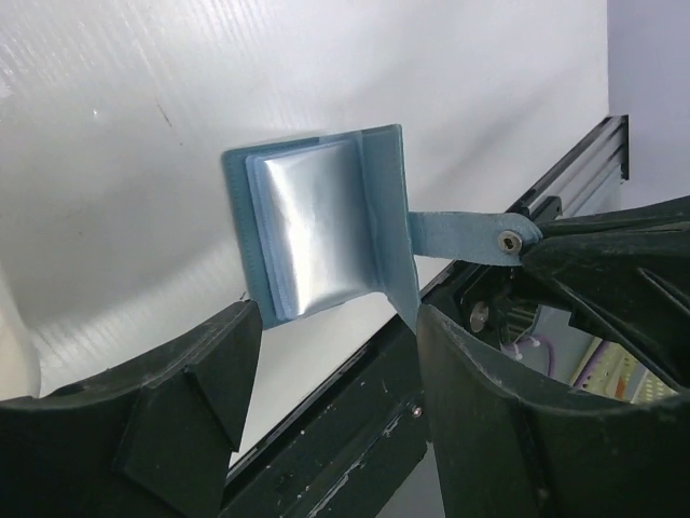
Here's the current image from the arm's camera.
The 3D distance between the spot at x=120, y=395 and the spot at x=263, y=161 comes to 178 millimeters.
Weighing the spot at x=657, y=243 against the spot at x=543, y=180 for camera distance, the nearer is the spot at x=657, y=243.
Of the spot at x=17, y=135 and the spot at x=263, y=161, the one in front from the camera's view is the spot at x=17, y=135.
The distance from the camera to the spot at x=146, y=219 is 200 millimeters.
